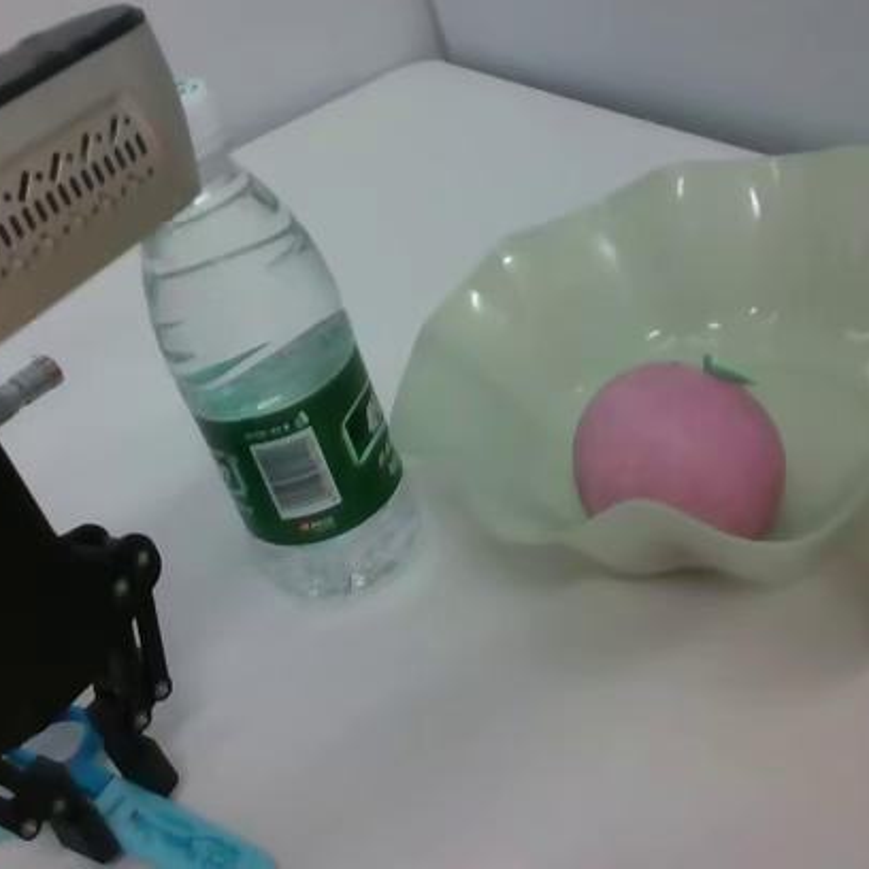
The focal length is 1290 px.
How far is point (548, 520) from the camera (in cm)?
41.8
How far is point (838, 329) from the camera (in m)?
0.47
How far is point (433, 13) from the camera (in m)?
0.88
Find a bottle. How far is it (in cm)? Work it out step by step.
Position in the image: (273, 412)
Endpoints: (176, 381), (341, 301)
Size in the image = sqrt((341 - 176)^2 + (381 - 301)^2) = 183 px
True size ≈ 5.8 cm
Distance from the camera = focal length * true size / size in the image = 1290 * 5.8 / 183 = 40.9 cm
